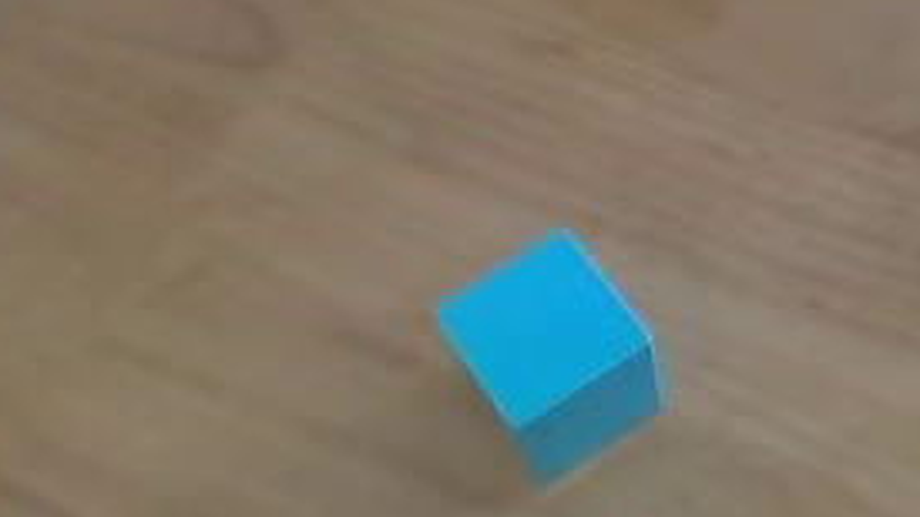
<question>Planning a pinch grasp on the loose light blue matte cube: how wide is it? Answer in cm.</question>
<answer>Around 3.1 cm.</answer>
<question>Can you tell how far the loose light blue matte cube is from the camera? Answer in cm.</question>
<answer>Around 24.0 cm.</answer>
